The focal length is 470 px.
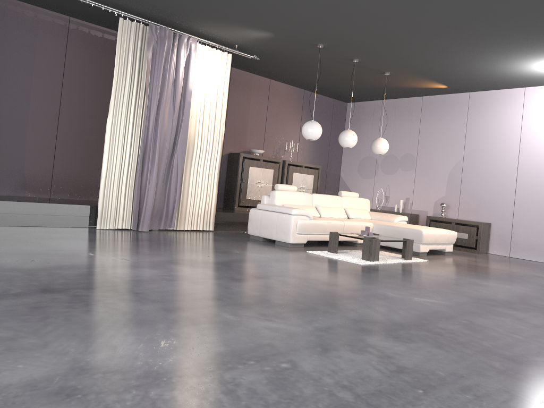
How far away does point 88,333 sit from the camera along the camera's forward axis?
2.21 metres

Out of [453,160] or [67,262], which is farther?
[453,160]

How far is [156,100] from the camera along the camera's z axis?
21.4 feet

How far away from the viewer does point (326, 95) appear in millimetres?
10702

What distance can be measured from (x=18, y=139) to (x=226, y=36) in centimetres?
333

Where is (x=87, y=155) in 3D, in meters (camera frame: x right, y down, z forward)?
(-2.84, -0.38, 7.25)

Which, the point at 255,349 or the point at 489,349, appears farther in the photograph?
the point at 489,349

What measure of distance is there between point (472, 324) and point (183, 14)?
5208 millimetres

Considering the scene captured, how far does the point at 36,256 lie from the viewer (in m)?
3.97

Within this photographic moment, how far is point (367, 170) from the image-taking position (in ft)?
35.0

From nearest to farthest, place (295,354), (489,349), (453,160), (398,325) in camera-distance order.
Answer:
(295,354), (489,349), (398,325), (453,160)

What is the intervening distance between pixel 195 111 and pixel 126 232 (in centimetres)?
213

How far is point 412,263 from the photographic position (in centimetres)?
599

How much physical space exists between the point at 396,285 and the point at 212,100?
427 centimetres

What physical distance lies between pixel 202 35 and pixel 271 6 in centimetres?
178

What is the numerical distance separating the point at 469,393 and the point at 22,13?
7061mm

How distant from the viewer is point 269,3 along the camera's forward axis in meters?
5.70

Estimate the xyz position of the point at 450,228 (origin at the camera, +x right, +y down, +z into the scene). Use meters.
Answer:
(3.28, 0.87, 8.65)

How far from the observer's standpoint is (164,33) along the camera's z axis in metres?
6.53

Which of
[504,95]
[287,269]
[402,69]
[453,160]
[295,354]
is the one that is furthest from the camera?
[453,160]

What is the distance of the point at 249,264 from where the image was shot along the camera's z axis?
4.64 meters

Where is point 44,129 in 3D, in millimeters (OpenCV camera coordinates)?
(-3292, -737, 6820)

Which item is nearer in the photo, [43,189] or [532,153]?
[43,189]
